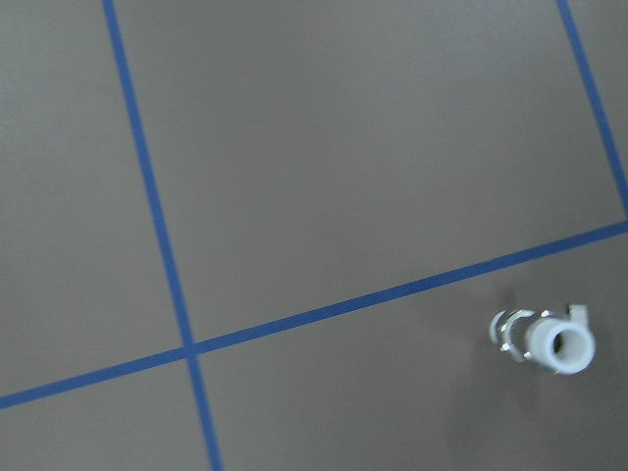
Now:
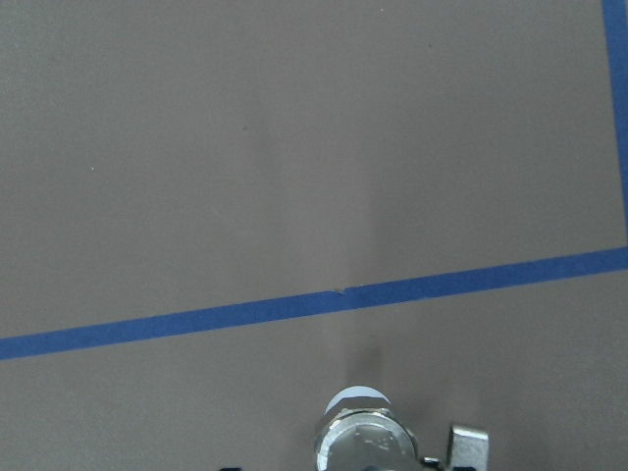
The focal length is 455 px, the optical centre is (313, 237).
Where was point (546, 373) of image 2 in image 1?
[600, 290]
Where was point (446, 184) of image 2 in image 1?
[532, 201]
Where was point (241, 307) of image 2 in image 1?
[438, 276]
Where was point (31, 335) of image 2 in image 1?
[327, 306]
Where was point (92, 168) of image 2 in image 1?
[352, 214]
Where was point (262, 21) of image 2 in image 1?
[429, 133]
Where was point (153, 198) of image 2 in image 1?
[385, 226]
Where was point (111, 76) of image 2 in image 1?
[357, 168]
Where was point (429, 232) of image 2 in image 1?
[528, 225]
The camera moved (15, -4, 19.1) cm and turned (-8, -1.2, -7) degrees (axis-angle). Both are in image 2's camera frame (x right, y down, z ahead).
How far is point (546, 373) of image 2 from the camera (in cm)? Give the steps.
Match in image 1: (600, 290)
Lens distortion: small
Without the rotation = (600, 290) rotated by (8, 1.2, 7) degrees = (605, 262)
Shift in y = 262 - 373 = -111 px
Pixels from centre = 262 - 237 = 25 px
Depth = (focal length * move down - pixels from centre * move ahead) / shift = (455 * (-4) - 25 * 19.1) / (-111) = (-1820 - 477.5) / (-111) = -2297.5 / (-111) = 20.7 cm
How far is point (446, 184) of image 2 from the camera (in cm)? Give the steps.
Match in image 1: (532, 201)
Lens distortion: small
Without the rotation = (532, 201) rotated by (8, 1.2, 7) degrees = (554, 164)
Shift in x = 554 - 446 = 108 px
Pixels from centre = 554 - 313 = 241 px
Depth = (focal length * move right - pixels from centre * move ahead) / shift = (455 * 15 - 241 * 19.1) / 108 = (6825 - 4603.1) / 108 = 2221.9 / 108 = 20.6 cm
